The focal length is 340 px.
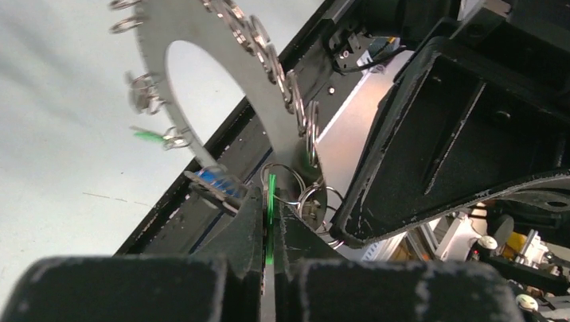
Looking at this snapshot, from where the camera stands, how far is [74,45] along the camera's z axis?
0.286m

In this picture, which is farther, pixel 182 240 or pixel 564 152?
pixel 182 240

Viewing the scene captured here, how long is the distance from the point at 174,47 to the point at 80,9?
0.090 metres

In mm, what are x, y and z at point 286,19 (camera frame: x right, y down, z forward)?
(1, -180, 428)

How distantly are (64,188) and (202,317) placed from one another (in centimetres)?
35.1

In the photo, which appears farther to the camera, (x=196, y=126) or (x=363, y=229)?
(x=196, y=126)

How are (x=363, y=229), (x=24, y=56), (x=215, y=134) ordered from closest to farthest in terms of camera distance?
1. (x=363, y=229)
2. (x=24, y=56)
3. (x=215, y=134)

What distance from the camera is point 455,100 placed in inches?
5.38

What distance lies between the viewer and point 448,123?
136 mm

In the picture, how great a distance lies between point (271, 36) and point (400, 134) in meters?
0.328

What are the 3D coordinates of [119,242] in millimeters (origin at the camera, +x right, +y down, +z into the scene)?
(-184, 90, 373)

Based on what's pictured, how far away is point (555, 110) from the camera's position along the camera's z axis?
12.9 cm

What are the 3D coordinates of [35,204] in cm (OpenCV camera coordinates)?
(-23.0, 4.0, 30.6)

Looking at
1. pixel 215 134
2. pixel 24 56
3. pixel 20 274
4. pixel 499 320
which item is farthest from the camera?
pixel 215 134

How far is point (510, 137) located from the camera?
0.460 feet

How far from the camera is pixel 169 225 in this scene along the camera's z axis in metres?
0.406

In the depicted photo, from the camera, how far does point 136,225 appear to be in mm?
380

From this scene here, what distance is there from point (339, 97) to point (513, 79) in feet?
1.345

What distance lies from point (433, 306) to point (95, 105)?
1.138 ft

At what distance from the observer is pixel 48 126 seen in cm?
29.3

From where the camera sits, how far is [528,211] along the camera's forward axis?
2.359 meters

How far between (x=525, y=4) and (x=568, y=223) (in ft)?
9.157

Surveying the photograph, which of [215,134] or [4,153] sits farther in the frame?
[215,134]
